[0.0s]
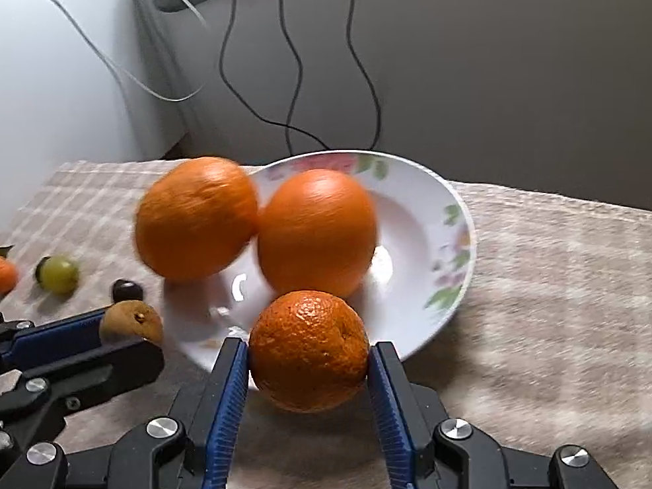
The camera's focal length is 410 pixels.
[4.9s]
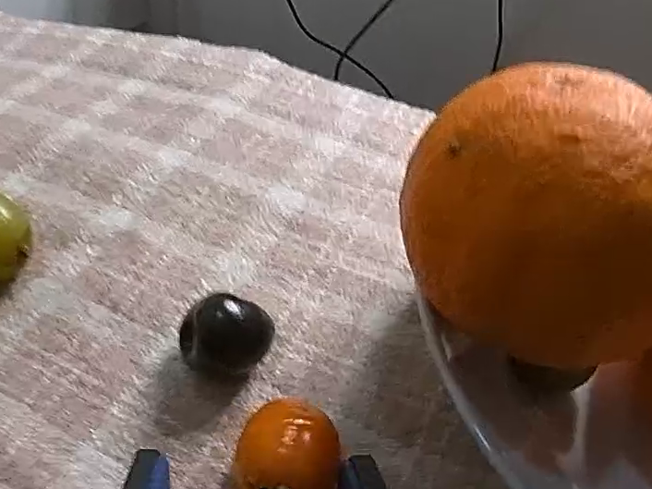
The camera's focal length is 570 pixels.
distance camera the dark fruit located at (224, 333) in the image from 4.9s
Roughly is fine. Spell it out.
fourteen centimetres
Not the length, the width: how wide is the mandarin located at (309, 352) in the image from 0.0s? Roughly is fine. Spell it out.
four centimetres
